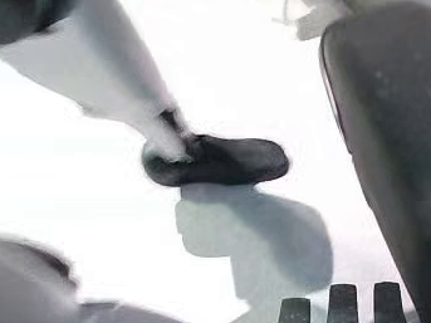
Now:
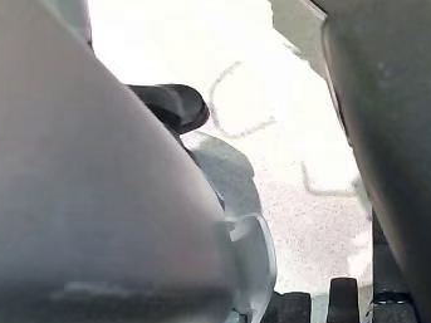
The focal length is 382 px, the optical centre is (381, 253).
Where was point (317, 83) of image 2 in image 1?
hidden
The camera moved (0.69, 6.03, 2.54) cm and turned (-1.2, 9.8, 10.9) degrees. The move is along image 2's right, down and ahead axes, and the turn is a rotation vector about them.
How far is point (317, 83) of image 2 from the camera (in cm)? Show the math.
Match in image 1: hidden, so can't triangulate
Estimated depth ≈ 54.1 cm
